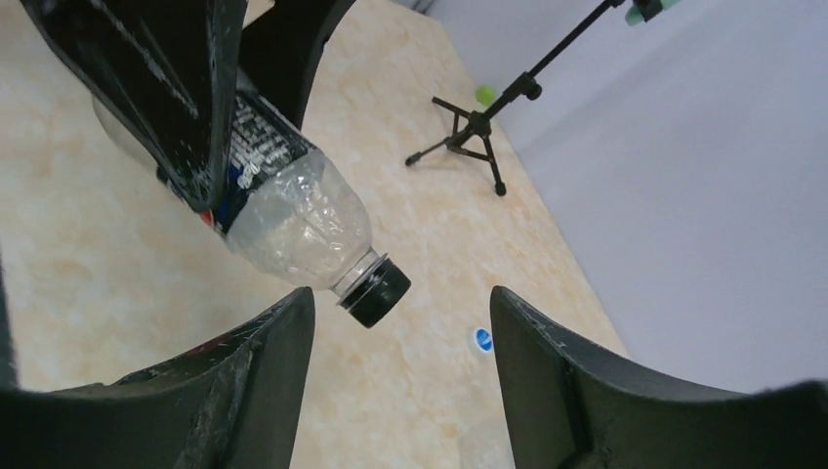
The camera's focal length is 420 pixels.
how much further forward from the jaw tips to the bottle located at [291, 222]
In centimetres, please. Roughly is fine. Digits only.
3
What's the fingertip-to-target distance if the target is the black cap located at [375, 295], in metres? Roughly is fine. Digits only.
0.03
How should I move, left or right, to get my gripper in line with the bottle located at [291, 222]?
left
